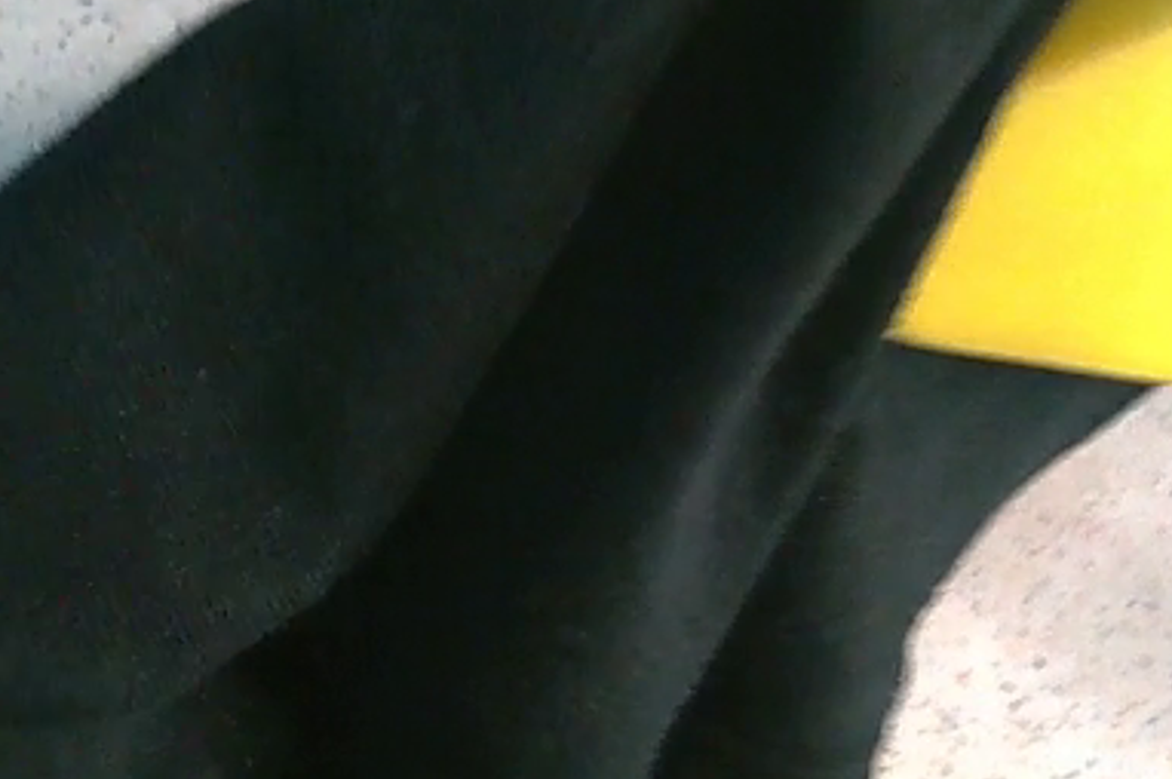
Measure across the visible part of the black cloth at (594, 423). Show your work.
True size ≈ 8.3 cm
Edge pixels: (81, 126), (914, 609)
Size in the image = sqrt((914 - 81)^2 + (609 - 126)^2) = 963 px
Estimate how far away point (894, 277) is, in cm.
8.4
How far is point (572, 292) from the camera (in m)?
0.08
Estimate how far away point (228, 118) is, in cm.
7.9
